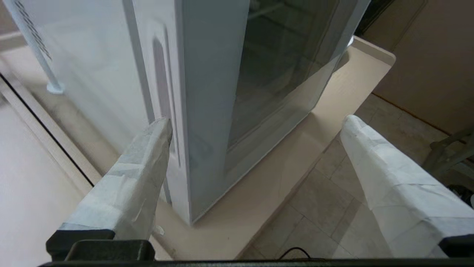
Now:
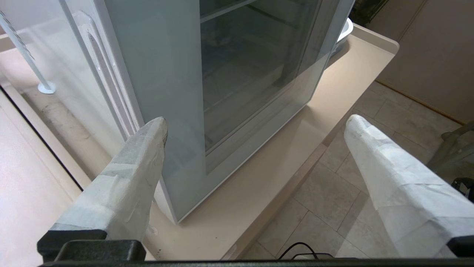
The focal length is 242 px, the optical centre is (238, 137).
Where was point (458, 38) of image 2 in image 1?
[445, 52]
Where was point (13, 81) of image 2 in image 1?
[21, 81]
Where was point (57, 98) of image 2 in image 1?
[67, 98]
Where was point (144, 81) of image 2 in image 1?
[195, 85]
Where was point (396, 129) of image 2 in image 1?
[387, 138]
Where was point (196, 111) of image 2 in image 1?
[227, 114]
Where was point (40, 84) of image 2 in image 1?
[49, 84]
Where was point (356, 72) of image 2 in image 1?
[356, 82]
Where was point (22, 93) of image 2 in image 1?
[31, 93]
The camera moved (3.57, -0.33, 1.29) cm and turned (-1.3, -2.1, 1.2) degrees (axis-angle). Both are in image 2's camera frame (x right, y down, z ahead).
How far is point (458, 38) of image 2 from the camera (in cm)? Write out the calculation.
Same point in image 1: (445, 52)
Lens distortion: small
Without the rotation = (445, 52) rotated by (1.3, 2.1, -1.2) degrees = (461, 38)
Shift in x = 461 - 458 = 3 px, too small to triangulate
Depth ≈ 160.9 cm
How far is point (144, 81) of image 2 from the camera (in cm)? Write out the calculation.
Same point in image 1: (195, 85)
Lens distortion: small
Without the rotation = (195, 85) rotated by (1.3, 2.1, -1.2) degrees = (203, 80)
Shift in x = 203 - 144 = 59 px
Pixels from centre = 203 - 238 = -35 px
Depth = (focal length × move right - pixels from centre × move ahead) / shift = (242 × 3.57 - (-35) × 1.29) / 59 = (863.94 - (-45.15)) / 59 = 909.09 / 59 = 15.4 cm
